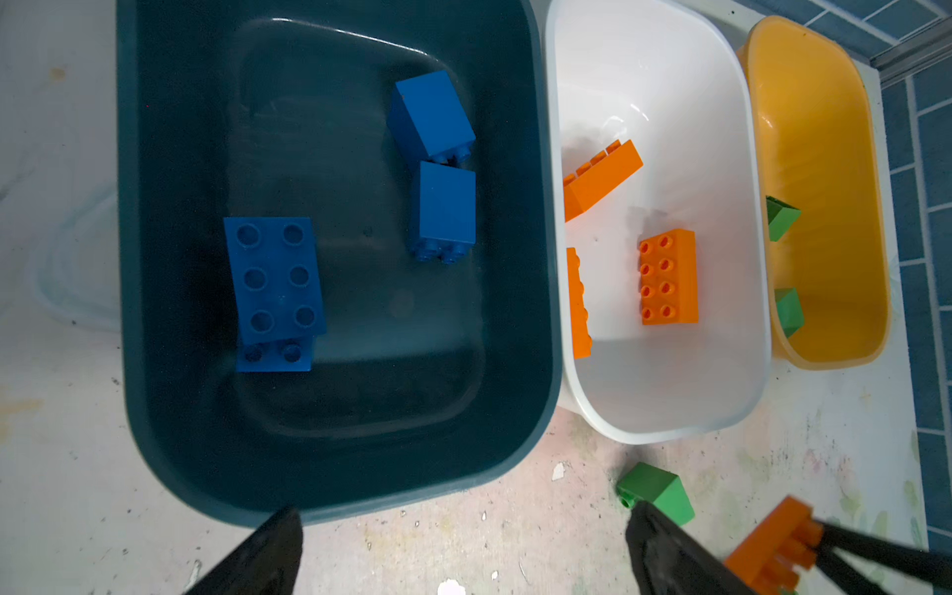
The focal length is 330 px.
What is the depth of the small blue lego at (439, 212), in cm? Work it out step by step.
Actual span ~ 3.5 cm
Endpoints: (411, 211), (475, 214)
Span in the image = sqrt((475 - 411)**2 + (214 - 211)**2) = 64 px
Distance = focal length * actual span / span in the image = 330 * 3.5 / 64 = 18.0 cm
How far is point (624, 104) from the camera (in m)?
0.26
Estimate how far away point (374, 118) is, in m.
0.20
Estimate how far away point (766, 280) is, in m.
0.22
